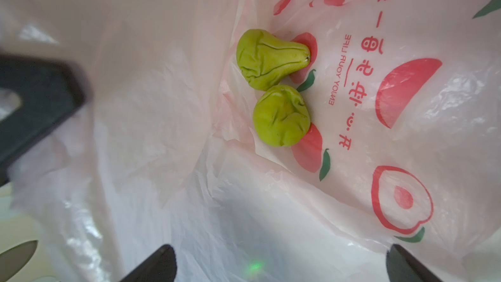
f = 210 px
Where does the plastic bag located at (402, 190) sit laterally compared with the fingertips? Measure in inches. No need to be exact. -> The horizontal offset in the image from the tool tip to the plastic bag located at (402, 190) is 4 in to the right.
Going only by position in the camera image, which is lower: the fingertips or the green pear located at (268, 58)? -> The fingertips are lower in the camera image.
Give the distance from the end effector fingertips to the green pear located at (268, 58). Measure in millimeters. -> From the end effector fingertips to the green pear located at (268, 58) it is 188 mm.
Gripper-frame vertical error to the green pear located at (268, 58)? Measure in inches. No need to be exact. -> For the arm to point straight at the green pear located at (268, 58), its up/down shift in the gripper frame is 2 in up.
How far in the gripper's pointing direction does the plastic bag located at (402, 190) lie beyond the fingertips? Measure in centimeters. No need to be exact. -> Along where the gripper points, the separation between its tips and the plastic bag located at (402, 190) is 8 cm.
